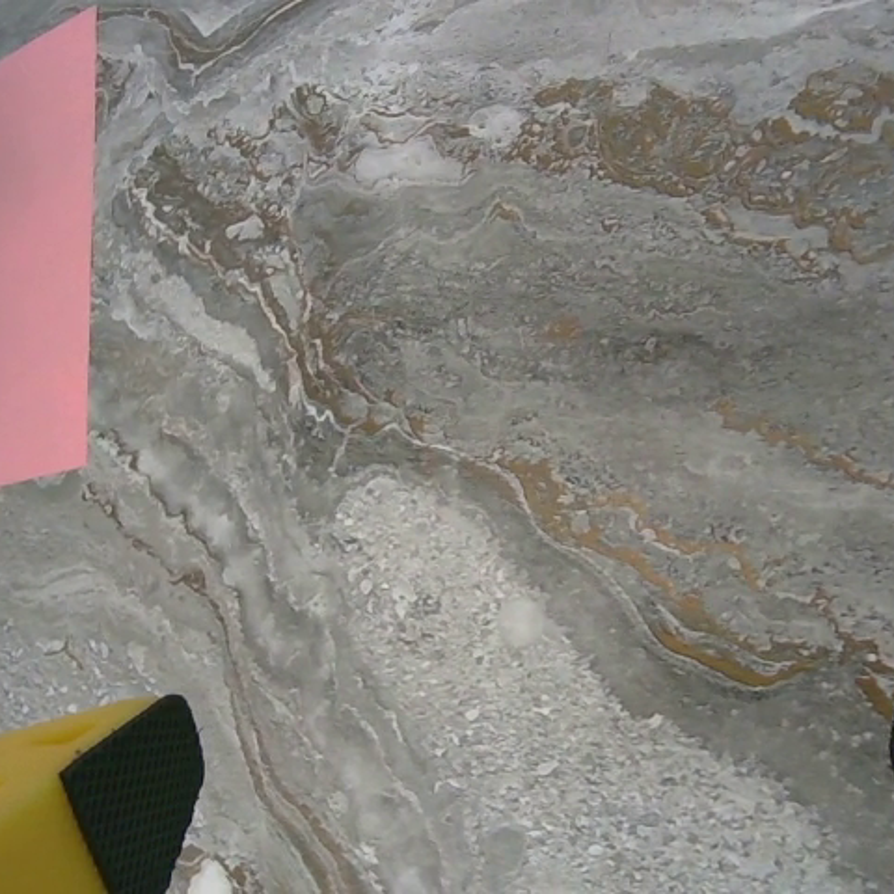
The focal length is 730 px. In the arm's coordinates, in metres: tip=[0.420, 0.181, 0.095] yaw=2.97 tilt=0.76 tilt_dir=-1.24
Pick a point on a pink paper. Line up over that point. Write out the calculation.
Pink paper: at (19, 121)
Going straight down, the gripper lands at: (689, 668)
Error right in the image ≈ -0.267 m
Error up in the image ≈ 0.217 m
Image right, in the arm's axes = (cos(yaw), sin(yaw)) = (cos(2.97), sin(2.97)) = (-0.985, 0.171)
Image up, in the arm's axes = (-sin(yaw), cos(yaw)) = (-0.171, -0.985)
Move = error right · image right + error up · image up = -0.267 · (-0.985, 0.171) + 0.217 · (-0.171, -0.985) = (0.226, -0.259) m
New position = tip + move = (0.420, 0.181) + (0.226, -0.259) = (0.646, -0.078) m
Length of the move = √(0.226² + (-0.259)²) = 0.344 m
Lined up before moving (within 0.02 m)? 0.344 ≥ 0.02, so no
